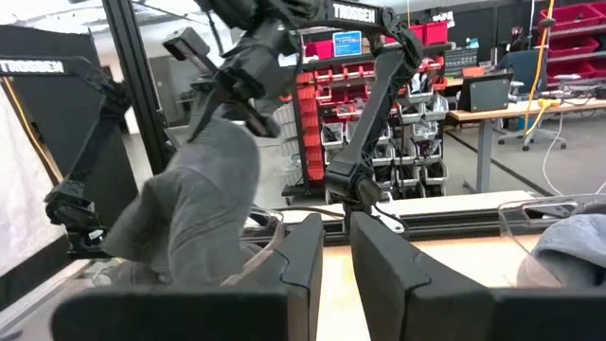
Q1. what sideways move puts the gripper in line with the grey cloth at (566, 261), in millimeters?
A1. 237 mm right

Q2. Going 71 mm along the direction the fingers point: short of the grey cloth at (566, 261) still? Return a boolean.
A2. true

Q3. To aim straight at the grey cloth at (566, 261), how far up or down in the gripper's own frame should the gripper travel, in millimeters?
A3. 123 mm down

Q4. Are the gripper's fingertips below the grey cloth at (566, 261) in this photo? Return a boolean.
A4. false

